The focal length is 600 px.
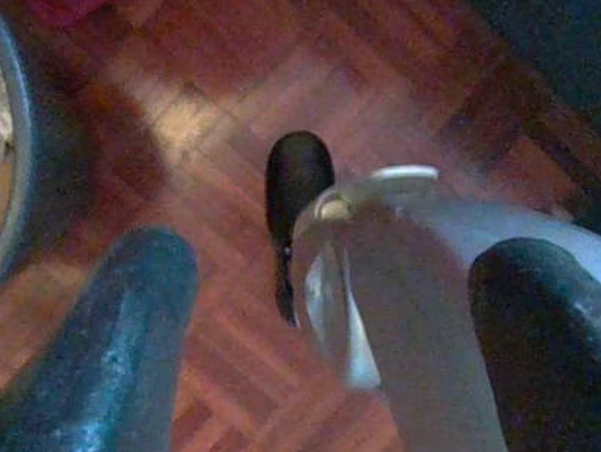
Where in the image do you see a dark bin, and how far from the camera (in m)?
[18, 131], 0.307 m

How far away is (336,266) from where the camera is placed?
1.002 feet

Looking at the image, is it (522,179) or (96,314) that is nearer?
(96,314)

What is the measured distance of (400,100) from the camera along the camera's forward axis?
630 millimetres

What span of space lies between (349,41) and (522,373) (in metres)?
0.58

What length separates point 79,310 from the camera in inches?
2.83

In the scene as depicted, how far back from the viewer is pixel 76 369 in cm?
6.3

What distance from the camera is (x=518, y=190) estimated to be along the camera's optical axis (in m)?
0.65

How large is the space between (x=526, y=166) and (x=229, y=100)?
0.33 metres

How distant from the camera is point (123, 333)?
68mm

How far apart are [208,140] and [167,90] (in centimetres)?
6.6

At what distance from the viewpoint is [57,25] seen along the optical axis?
589 mm

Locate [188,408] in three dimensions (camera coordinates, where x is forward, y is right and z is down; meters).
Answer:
(0.640, -0.122, 0.198)

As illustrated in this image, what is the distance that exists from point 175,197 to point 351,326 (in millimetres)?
366

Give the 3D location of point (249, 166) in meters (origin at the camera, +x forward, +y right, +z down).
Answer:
(0.628, -0.054, -0.063)

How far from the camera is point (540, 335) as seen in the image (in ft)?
0.26
